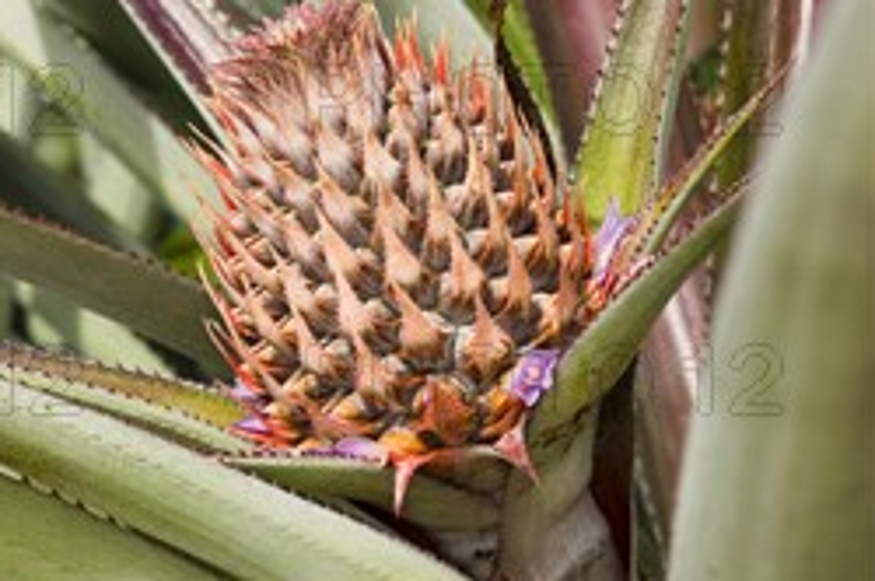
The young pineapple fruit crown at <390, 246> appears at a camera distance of 686 mm.
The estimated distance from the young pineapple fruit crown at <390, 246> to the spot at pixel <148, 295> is 91 mm.
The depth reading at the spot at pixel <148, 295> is 756 mm.
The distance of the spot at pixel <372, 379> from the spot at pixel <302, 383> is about 20 mm.
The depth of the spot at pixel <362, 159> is 698 mm.
